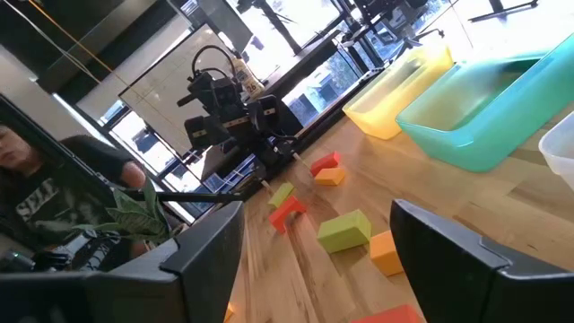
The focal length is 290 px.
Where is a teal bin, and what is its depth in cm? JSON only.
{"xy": [489, 117], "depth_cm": 28.0}
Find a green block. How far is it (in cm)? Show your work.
Pixel: (343, 233)
Edges: (319, 242), (369, 223)
Size in pixels = sqrt((369 - 319)^2 + (242 - 223)^2) = 53 px
Physical size ≈ 6.7 cm
Depth = focal length * physical size / size in pixels = 290 * 6.7 / 53 = 36.7 cm
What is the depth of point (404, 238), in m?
0.095
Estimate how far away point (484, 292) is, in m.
0.062
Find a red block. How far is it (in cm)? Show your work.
Pixel: (291, 205)
Edges: (275, 226), (299, 202)
Size in pixels = sqrt((299 - 275)^2 + (226 - 202)^2) = 34 px
Physical size ≈ 6.2 cm
Depth = focal length * physical size / size in pixels = 290 * 6.2 / 34 = 52.9 cm
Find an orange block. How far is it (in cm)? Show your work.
Pixel: (386, 259)
Edges: (377, 235), (390, 275)
Size in pixels = sqrt((390 - 377)^2 + (275 - 235)^2) = 42 px
Physical size ≈ 4.0 cm
Depth = focal length * physical size / size in pixels = 290 * 4.0 / 42 = 27.6 cm
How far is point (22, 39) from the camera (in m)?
2.819
